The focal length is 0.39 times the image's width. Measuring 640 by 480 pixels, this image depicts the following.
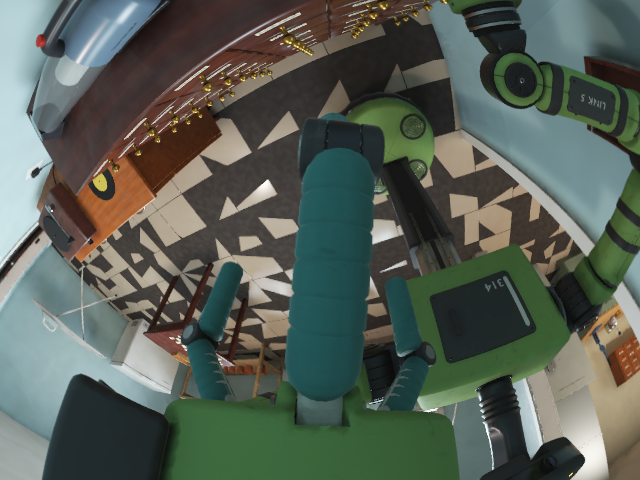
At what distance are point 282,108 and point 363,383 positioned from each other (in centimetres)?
138.0

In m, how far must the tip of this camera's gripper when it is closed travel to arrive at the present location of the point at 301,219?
0.088

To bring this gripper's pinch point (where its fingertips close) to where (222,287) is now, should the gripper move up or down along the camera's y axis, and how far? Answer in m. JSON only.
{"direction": "down", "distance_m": 0.026}

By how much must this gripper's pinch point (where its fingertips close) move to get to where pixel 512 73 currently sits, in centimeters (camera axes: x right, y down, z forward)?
(18.4, -15.9, 2.1)

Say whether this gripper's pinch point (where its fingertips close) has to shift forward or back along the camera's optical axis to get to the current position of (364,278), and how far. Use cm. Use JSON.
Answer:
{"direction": "back", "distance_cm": 9.1}

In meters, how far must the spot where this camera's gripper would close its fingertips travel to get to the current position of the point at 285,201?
1.593

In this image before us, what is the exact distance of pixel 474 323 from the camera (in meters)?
0.331

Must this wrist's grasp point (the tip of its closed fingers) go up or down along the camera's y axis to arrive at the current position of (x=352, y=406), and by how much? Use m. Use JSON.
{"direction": "down", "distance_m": 0.030}

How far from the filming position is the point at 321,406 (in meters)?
0.037

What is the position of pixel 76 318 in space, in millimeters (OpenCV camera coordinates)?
(-3471, 1119, 2260)

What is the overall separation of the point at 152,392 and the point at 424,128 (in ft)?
16.048

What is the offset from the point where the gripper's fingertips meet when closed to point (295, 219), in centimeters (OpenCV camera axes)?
(-17.4, -14.5, 164.7)

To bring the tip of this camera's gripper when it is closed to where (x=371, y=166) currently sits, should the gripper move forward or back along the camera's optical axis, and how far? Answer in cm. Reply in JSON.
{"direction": "back", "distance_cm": 8.6}

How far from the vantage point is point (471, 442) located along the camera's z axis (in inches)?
61.82

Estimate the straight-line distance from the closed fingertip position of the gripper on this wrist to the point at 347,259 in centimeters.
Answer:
9.2

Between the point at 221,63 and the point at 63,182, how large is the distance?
101.1cm

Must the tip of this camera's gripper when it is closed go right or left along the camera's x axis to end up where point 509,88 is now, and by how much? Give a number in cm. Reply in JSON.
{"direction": "right", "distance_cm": 18.3}

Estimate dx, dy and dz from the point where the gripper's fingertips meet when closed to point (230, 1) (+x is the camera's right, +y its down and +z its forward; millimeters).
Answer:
(-112, -299, 69)

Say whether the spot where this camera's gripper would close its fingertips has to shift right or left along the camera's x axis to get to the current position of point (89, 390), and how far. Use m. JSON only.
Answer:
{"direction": "left", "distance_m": 0.041}

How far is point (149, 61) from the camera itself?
0.788 ft
